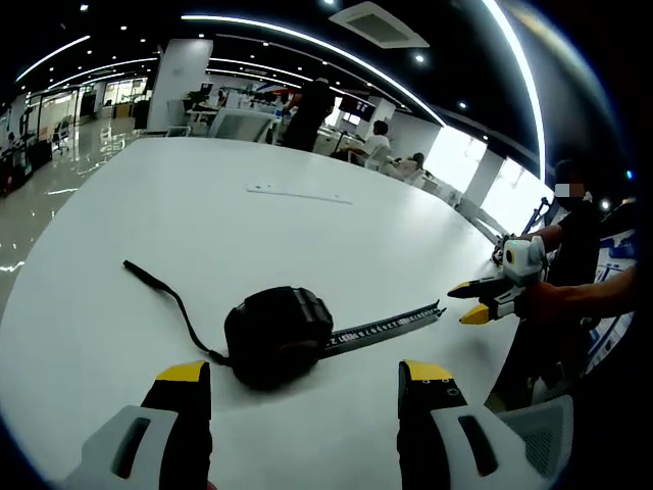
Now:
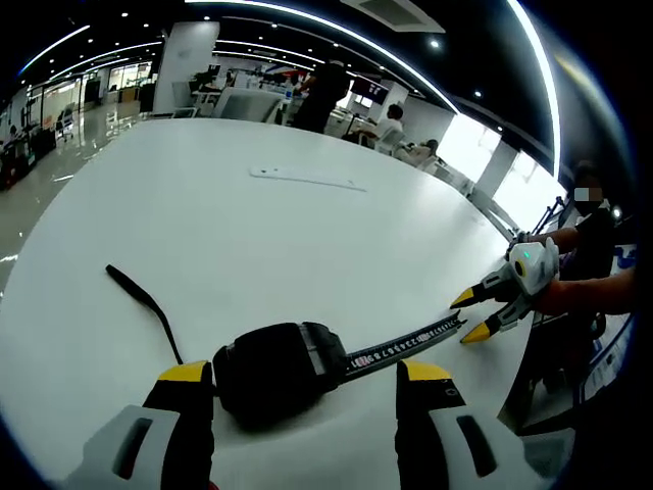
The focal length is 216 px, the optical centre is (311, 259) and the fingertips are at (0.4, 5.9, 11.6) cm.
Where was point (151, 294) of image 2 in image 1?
[167, 284]
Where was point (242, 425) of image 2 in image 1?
[248, 387]
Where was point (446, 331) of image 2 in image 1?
[426, 317]
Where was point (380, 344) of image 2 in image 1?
[363, 325]
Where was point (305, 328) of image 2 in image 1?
[304, 302]
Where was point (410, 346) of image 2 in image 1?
[391, 327]
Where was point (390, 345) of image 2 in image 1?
[373, 326]
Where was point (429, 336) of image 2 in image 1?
[409, 320]
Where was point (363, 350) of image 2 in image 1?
[349, 329]
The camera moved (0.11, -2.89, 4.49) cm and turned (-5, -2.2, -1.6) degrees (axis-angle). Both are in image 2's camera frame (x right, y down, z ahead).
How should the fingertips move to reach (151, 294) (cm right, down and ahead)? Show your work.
Same point in image 1: (167, 284)
Lens distortion: too large to triangulate
Estimated depth ≈ 17.4 cm
Right of the camera ≈ -16.3 cm
Down from the camera ≈ 3.6 cm
From the fingertips = (right, down, depth) - fingertips = (-16.3, 3.6, 17.4) - (0.4, 5.9, 11.6) = (-16.7, -2.3, 5.8) cm
Between the fingers? no
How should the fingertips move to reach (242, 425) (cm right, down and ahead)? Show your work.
Same point in image 1: (248, 387)
Lens distortion: too large to triangulate
Estimated depth ≈ 12.6 cm
Right of the camera ≈ -5.4 cm
Down from the camera ≈ 13.0 cm
From the fingertips = (right, down, depth) - fingertips = (-5.4, 13.0, 12.6) - (0.4, 5.9, 11.6) = (-5.8, 7.1, 1.0) cm
Between the fingers? no
